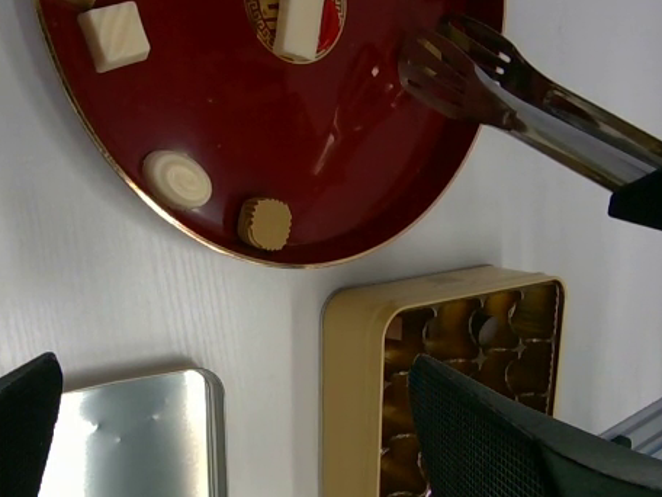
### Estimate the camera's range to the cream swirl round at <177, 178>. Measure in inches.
around 11.5 in

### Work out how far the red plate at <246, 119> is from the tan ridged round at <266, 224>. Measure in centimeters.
around 6.0 cm

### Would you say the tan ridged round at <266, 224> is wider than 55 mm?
no

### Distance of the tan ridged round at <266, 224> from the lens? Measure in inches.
around 12.4 in

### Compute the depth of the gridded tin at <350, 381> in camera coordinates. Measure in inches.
around 14.0 in

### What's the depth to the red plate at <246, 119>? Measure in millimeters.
around 317 mm

